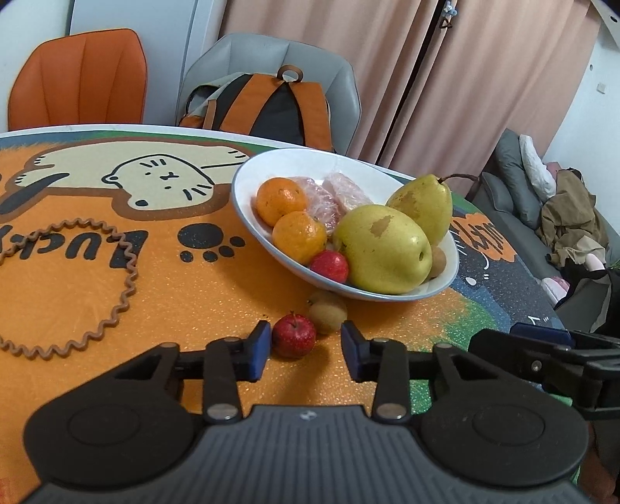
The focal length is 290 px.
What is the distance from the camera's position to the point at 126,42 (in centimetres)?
55.7

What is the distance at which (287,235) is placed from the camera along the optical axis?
19.3cm

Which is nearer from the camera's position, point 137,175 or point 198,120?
point 137,175

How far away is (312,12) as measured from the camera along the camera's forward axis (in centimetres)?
98.9

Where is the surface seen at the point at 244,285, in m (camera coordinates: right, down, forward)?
(-0.044, 0.019, 0.197)

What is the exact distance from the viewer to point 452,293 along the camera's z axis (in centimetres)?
25.8

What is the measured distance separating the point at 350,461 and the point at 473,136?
2000mm

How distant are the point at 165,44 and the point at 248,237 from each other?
0.897 m

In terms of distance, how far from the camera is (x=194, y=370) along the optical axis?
0.292 feet

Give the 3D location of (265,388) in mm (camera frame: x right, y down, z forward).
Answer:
(-23, 72, 147)

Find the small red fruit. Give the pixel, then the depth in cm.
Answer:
(293, 334), 15.8 cm

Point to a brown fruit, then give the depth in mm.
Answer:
(328, 312), 172 mm

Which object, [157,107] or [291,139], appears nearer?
[291,139]

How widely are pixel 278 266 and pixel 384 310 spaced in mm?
90

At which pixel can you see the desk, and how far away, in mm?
(163, 295), 170 mm

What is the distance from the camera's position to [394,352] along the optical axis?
9.3cm

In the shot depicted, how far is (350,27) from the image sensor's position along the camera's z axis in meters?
1.047

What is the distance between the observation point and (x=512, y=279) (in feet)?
1.060

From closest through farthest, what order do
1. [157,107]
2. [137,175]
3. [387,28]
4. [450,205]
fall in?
[450,205] → [137,175] → [157,107] → [387,28]

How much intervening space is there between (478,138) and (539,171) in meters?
0.524
